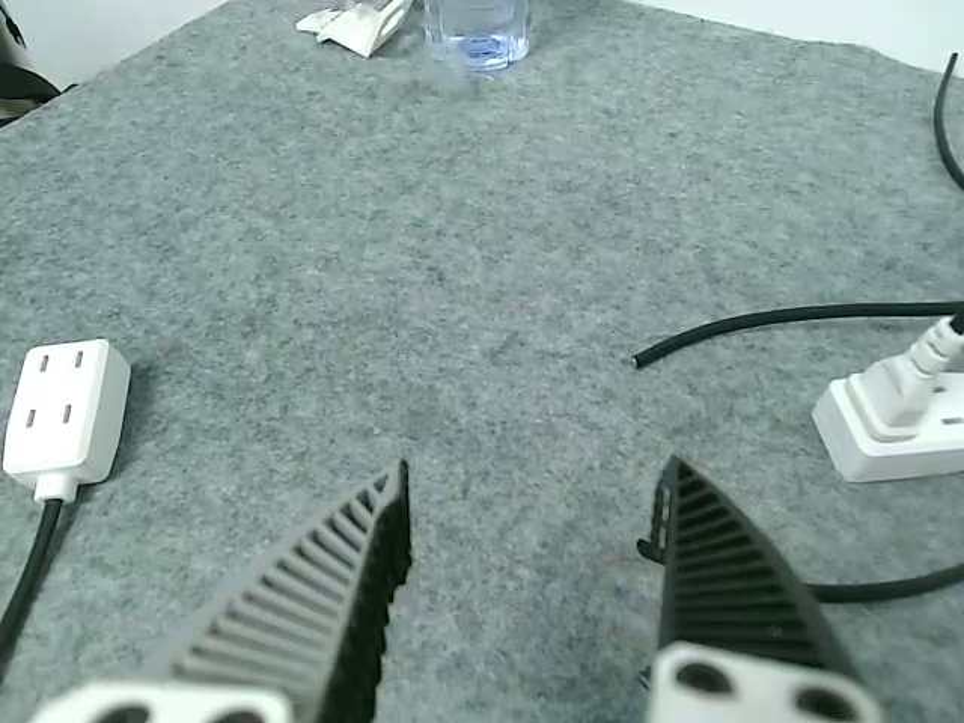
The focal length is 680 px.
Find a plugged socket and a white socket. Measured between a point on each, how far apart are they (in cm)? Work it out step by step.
Plugged socket: pixel (890, 422), depth ≈ 20.4 cm
White socket: pixel (61, 405), depth ≈ 22.7 cm
Offset in the image plane ≈ 26.2 cm
Depth offset = 22.7 − 20.4 = 2.3 cm
Straight-line distance = √(offset in the image plane² + depth offset²) = √(26.2² + 2.3²) = 26.3 cm
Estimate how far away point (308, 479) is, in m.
0.227
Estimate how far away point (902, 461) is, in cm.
21.0
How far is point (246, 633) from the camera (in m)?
0.085
